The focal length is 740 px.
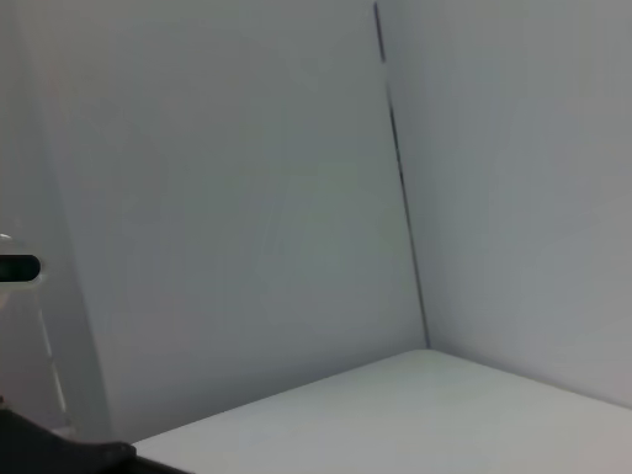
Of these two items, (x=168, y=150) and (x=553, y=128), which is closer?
(x=553, y=128)

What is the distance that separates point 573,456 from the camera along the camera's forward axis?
56.6cm

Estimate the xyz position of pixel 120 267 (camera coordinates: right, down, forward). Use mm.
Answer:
(-211, 33, 808)

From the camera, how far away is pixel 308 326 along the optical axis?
88.6cm

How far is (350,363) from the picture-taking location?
2.980ft

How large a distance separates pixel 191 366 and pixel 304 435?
18.8 centimetres

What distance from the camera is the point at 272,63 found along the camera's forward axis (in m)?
0.844

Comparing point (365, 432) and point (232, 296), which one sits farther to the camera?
point (232, 296)

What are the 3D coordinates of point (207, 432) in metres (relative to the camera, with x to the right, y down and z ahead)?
(-0.112, 0.203, 0.778)

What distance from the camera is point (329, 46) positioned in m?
0.868

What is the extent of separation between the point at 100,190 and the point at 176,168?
0.083m

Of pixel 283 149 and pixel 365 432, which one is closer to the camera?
pixel 365 432

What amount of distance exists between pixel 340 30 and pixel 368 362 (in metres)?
0.400

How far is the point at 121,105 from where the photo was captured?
79.2 cm

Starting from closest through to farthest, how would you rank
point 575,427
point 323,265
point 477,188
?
1. point 575,427
2. point 477,188
3. point 323,265

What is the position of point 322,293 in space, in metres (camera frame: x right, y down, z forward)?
(0.007, 0.068, 0.889)

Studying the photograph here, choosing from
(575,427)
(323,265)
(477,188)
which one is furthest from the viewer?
(323,265)

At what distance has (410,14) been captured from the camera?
807 millimetres

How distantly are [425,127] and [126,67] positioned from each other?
1.080ft

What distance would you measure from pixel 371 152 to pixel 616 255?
1.186 ft

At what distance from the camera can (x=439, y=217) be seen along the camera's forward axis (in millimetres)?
848

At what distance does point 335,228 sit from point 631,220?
0.379 m

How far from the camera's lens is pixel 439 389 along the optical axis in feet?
2.515
